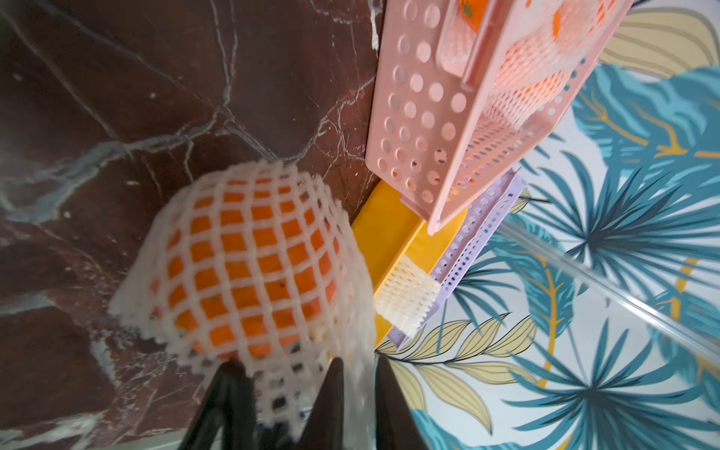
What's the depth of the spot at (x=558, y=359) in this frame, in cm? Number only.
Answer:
66.3
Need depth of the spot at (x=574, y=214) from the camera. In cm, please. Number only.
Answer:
65.5
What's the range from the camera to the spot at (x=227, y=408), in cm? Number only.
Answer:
9.1
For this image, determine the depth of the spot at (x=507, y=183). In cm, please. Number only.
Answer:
33.9
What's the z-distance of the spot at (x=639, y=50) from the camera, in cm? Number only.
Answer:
38.3
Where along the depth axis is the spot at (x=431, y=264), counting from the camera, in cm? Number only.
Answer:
35.3
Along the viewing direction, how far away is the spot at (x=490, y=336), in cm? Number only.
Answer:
71.6
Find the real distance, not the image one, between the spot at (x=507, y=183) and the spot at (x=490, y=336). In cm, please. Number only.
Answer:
54.4
